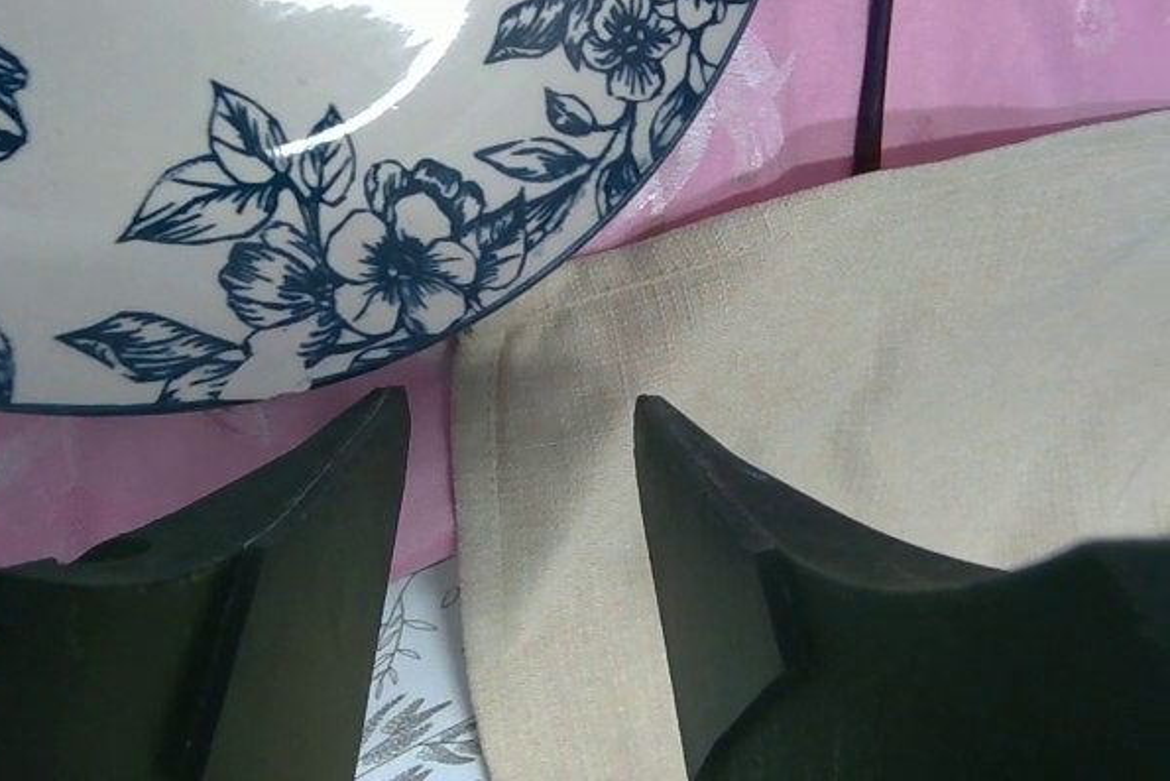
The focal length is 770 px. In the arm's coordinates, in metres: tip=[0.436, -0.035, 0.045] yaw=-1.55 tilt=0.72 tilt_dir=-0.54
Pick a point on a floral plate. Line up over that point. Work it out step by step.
Floral plate: at (286, 101)
Going straight down, the gripper lands at: (487, 381)
Gap right in the picture ~ -0.037 m
Gap up in the picture ~ 0.058 m
Picture right, in the arm's axes = (cos(yaw), sin(yaw)) = (cos(-1.55), sin(-1.55)) = (0.021, -1.000)
Picture up, in the arm's axes = (-sin(yaw), cos(yaw)) = (1.000, 0.021)
Move = gap right * picture right + gap up * picture up = -0.037 * (0.021, -1.000) + 0.058 * (1.000, 0.021) = (0.057, 0.038) m
Target = tip + move = (0.436, -0.035) + (0.057, 0.038) = (0.493, 0.003) m
Length of the move = sqrt(0.057**2 + 0.038**2) = 0.069 m
Already lined up (within 0.02 m)? 0.069 >= 0.02, so no
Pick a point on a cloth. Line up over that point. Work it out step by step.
Cloth: at (931, 343)
Going straight down, the gripper lands at: (487, 381)
Gap right in the picture ~ 0.148 m
Gap up in the picture ~ -0.013 m, ignoring height (the point only appears above the landing spot because of the viewpoint)
Picture right, in the arm's axes = (cos(yaw), sin(yaw)) = (cos(-1.55), sin(-1.55)) = (0.021, -1.000)
Picture up, in the arm's axes = (-sin(yaw), cos(yaw)) = (1.000, 0.021)
Move = gap right * picture right + gap up * picture up = 0.148 * (0.021, -1.000) + (-0.013) * (1.000, 0.021) = (-0.010, -0.148) m
Target = tip + move = (0.436, -0.035) + (-0.010, -0.148) = (0.426, -0.183) m
Length of the move = sqrt((-0.010)**2 + (-0.148)**2) = 0.148 m
Already lined up (within 0.02 m)? 0.148 >= 0.02, so no
